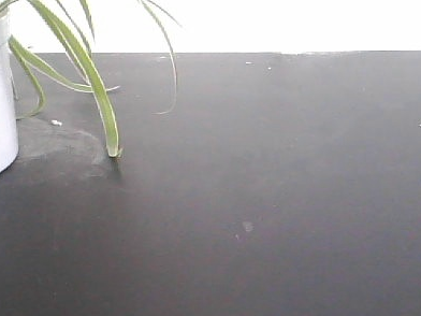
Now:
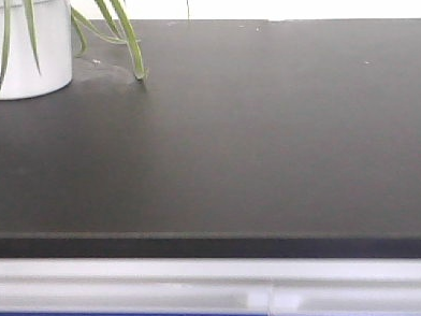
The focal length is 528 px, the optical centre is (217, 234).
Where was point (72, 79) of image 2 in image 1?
[17, 156]
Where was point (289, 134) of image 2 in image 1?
[334, 276]
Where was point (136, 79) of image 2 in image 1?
[108, 156]
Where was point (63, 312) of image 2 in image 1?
out of view
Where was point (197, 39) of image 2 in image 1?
[191, 84]
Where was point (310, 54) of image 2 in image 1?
[342, 109]
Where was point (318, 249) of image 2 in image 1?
out of view
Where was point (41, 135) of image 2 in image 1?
out of view
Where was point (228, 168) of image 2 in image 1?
out of view
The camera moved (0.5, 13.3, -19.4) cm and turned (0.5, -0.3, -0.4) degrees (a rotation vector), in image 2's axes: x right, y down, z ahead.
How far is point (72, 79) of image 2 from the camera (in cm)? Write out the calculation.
In image 1: (17, 156)
Lens distortion: small
With the camera's turn undone = (17, 156) rotated by (-0.5, 0.3, 0.4) degrees = (21, 159)
Parallax in y = 159 − 79 = 80 px
Pixels from centre = 159 − 234 = -75 px
Depth = (focal length × move down − pixels from centre × move ahead) / parallax = (528 × 13.3 − (-75) × (-19.4)) / 80 = (7022.4 − 1455) / 80 = 5567.4 / 80 = 69.6 cm
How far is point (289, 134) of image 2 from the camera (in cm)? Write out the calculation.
In image 1: (334, 276)
Lens distortion: small
With the camera's turn undone = (334, 276) rotated by (-0.5, 0.3, 0.4) degrees = (337, 282)
Parallax in y = 282 − 134 = 148 px
Pixels from centre = 282 − 234 = 48 px
Depth = (focal length × move down − pixels from centre × move ahead) / parallax = (528 × 13.3 − 48 × (-19.4)) / 148 = (7022.4 − (-931.2)) / 148 = 7953.6 / 148 = 53.7 cm
